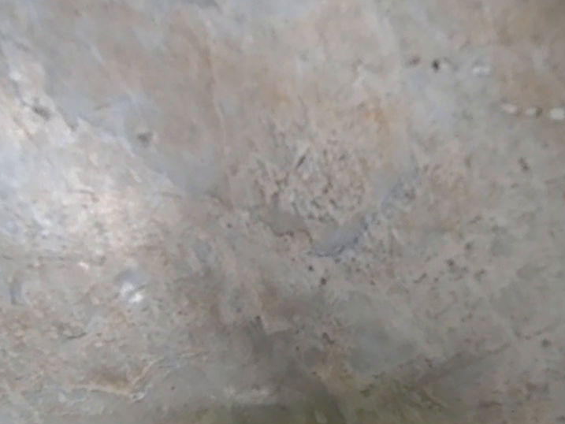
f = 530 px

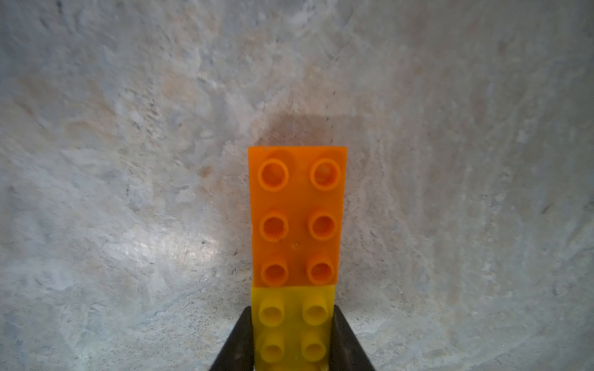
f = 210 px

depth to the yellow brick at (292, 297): 8 centimetres
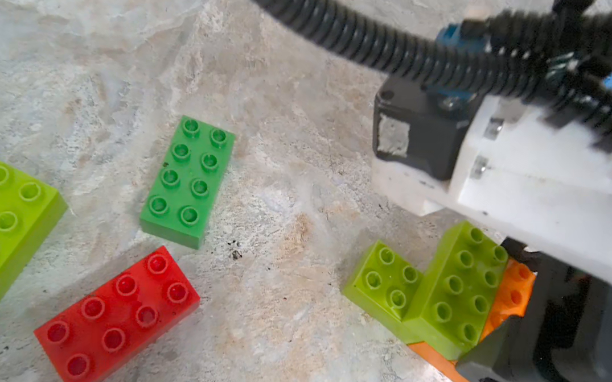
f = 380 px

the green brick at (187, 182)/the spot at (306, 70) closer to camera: the green brick at (187, 182)
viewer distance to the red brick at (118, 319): 16 centimetres
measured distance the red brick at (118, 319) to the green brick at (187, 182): 7 centimetres
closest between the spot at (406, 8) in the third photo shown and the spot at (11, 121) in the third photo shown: the spot at (11, 121) in the third photo shown
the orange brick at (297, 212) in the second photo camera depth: 7 centimetres
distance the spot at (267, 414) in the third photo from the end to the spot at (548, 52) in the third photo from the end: 7 centimetres
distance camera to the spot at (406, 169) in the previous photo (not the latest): 9 centimetres
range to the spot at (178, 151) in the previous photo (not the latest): 8 centimetres
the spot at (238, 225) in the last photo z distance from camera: 22 centimetres
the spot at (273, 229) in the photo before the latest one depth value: 7 centimetres
